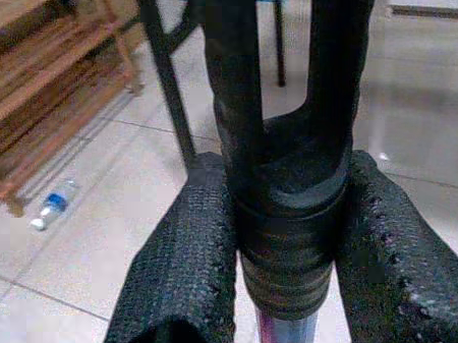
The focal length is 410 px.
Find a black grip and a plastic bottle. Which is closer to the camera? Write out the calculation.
Black grip: at (422, 322), depth: about 5.6 cm
Plastic bottle: at (61, 196), depth: about 103.7 cm
Comparison: 5.6 < 103.7
Closer to the camera: black grip
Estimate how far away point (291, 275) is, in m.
0.089
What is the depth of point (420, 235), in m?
0.066
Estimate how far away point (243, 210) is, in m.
0.077
